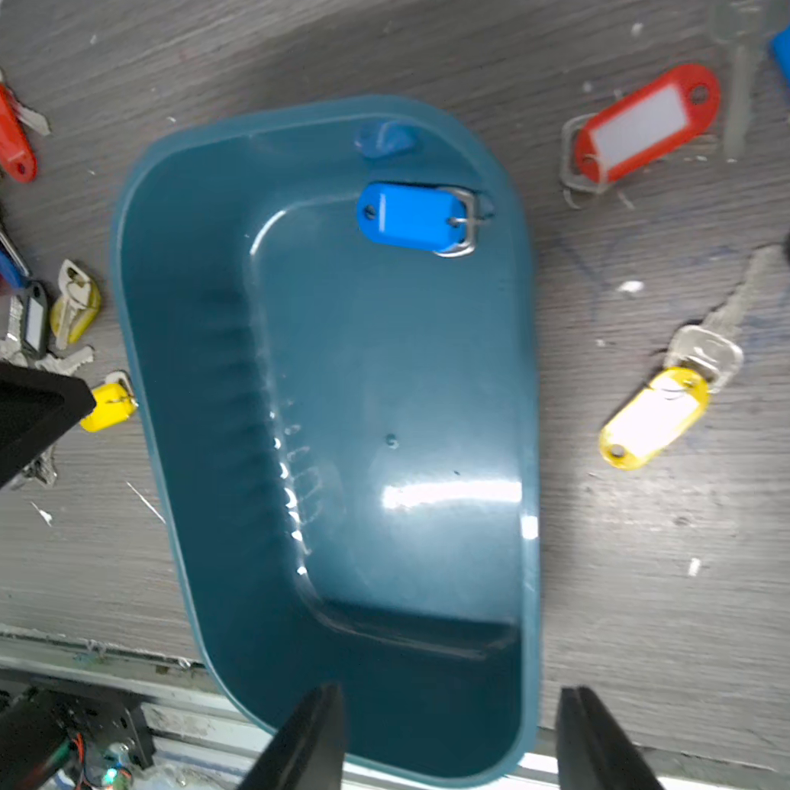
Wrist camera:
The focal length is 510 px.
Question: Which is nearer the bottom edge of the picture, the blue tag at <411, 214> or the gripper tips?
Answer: The gripper tips

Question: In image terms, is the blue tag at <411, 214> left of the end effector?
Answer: Yes

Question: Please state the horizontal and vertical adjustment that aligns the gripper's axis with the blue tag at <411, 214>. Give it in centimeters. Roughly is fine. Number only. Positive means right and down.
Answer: [-2, -6]

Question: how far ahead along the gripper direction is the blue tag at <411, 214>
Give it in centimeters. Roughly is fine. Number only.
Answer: 15

